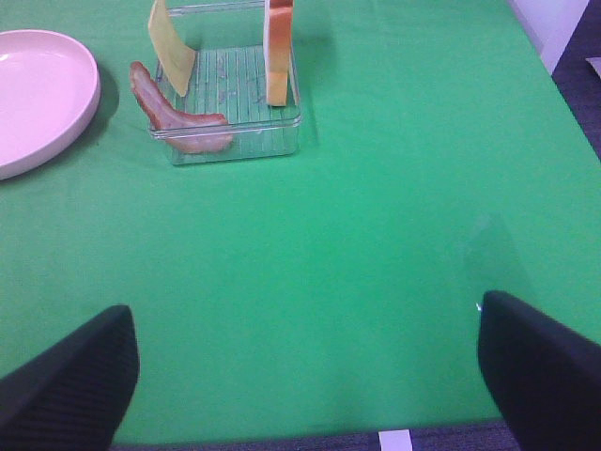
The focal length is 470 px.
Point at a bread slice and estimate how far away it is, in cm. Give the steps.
Pixel: (278, 69)
Endpoints: (264, 52), (289, 53)
Span in the image = sqrt((289 - 264)**2 + (53 - 52)**2) = 25 px
Physical span ~ 2.3 cm
Distance = focal length * physical span / span in the image = 470 * 2.3 / 25 = 43.2 cm
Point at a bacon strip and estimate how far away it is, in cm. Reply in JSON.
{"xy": [163, 116], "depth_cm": 41.8}
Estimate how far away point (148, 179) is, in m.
0.430
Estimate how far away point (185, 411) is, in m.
0.315
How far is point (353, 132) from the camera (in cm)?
45.8
